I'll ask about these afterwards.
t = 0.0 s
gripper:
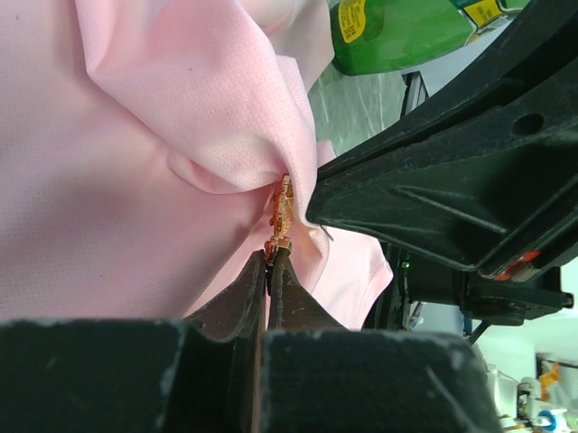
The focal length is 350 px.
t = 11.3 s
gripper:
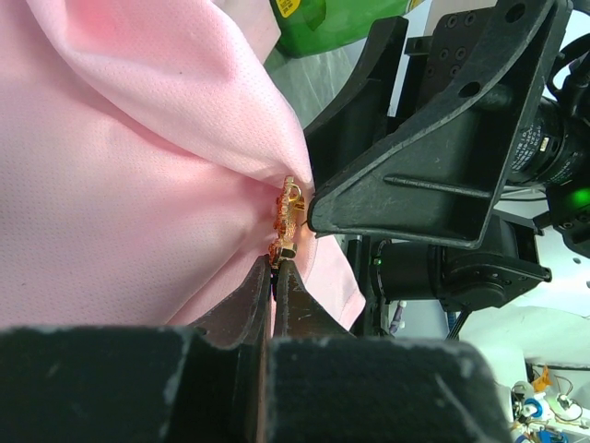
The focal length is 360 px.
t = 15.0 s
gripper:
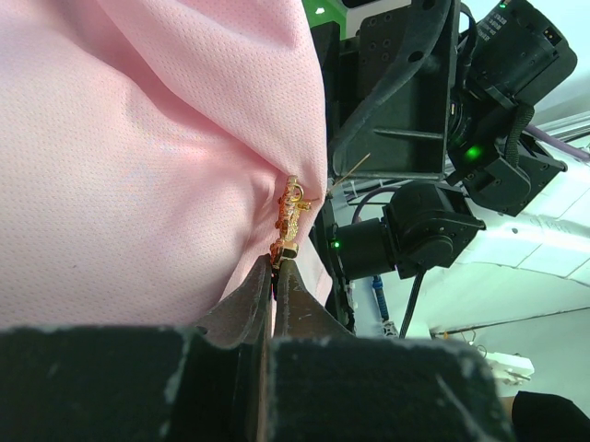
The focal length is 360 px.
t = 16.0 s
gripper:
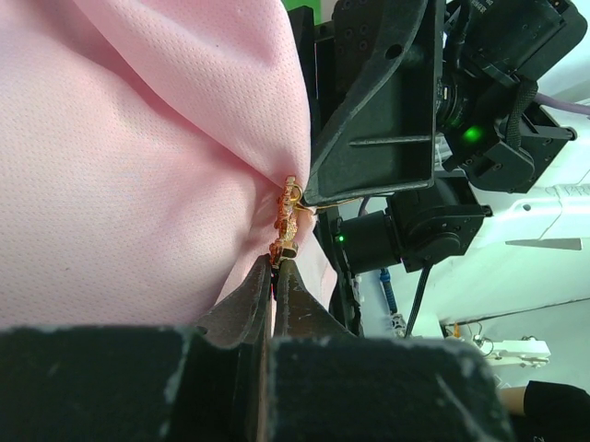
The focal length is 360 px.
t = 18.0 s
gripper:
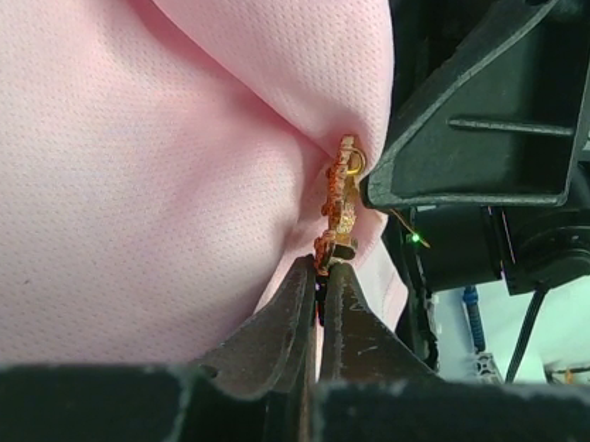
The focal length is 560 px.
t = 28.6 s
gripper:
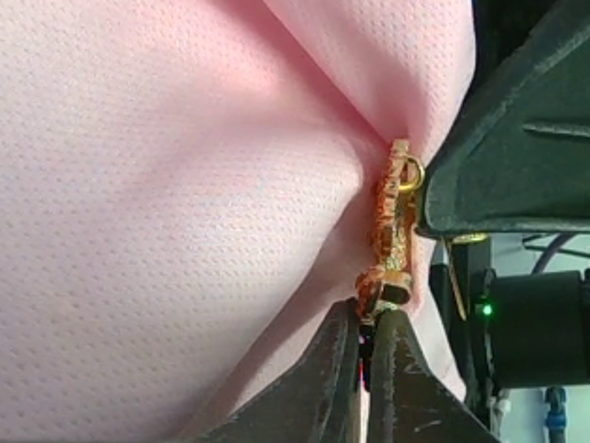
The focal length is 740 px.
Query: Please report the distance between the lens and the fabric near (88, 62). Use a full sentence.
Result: The image puts the fabric near (88, 62) at a depth of 13.8 cm.
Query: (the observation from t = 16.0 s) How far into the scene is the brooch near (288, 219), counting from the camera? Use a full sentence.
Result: The estimated depth of the brooch near (288, 219) from the camera is 14.2 cm.
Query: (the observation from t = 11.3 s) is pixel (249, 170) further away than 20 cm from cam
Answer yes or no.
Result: No
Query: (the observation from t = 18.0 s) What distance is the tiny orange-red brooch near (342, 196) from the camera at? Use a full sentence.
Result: The scene depth at the tiny orange-red brooch near (342, 196) is 14.0 cm.
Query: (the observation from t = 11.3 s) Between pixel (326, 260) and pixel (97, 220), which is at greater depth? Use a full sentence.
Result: In terms of distance to the camera, between pixel (326, 260) and pixel (97, 220) the larger belongs to pixel (326, 260).
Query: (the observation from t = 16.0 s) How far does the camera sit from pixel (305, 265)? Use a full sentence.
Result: The scene depth at pixel (305, 265) is 29.9 cm.
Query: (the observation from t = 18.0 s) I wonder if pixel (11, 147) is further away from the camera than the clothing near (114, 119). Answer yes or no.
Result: No
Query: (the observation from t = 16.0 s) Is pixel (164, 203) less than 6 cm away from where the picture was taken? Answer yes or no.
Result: No
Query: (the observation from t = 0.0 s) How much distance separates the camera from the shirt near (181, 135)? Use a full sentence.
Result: From where the picture was taken, the shirt near (181, 135) is about 13.9 cm away.
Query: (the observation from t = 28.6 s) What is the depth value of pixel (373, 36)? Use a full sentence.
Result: Along the camera's viewing axis, pixel (373, 36) is 14.5 cm out.
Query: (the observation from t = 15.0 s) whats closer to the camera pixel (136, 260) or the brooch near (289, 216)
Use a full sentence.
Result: Of the two, pixel (136, 260) and the brooch near (289, 216), the one nearest the camera is pixel (136, 260).
